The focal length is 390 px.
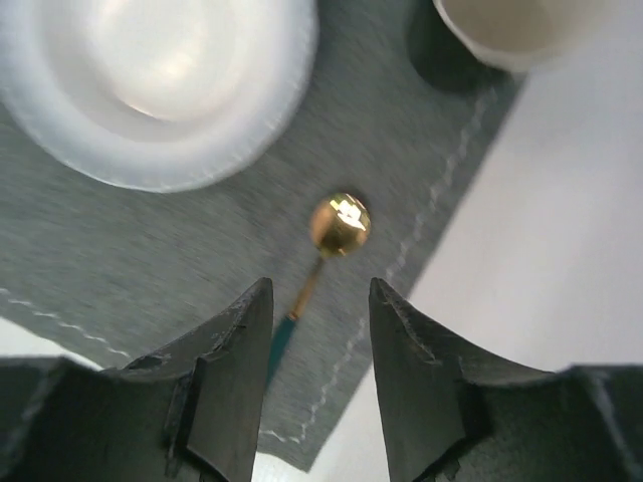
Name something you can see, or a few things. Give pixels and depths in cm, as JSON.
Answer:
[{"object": "cup", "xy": [512, 24], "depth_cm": 18.4}]

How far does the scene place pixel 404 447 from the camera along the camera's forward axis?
8.4cm

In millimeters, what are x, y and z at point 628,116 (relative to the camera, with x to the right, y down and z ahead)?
(217, -89, 278)

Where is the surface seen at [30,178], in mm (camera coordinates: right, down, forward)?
(-225, -48, 298)

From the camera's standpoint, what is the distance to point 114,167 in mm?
256

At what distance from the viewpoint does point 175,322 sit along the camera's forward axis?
1.027 ft

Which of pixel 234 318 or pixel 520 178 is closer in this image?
pixel 234 318

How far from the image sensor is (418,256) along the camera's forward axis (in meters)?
0.298

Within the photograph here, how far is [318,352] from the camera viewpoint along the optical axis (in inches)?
12.33

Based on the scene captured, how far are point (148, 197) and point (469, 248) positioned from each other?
9.73 inches

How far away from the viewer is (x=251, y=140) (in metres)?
0.252

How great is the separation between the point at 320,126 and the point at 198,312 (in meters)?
0.173

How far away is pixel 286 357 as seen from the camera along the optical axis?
31.5 cm

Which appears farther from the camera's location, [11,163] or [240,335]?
[11,163]

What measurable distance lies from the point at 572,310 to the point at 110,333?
0.367 m

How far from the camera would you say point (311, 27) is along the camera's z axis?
0.241 meters

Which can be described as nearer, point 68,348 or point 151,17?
point 151,17

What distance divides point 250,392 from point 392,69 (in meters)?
0.249
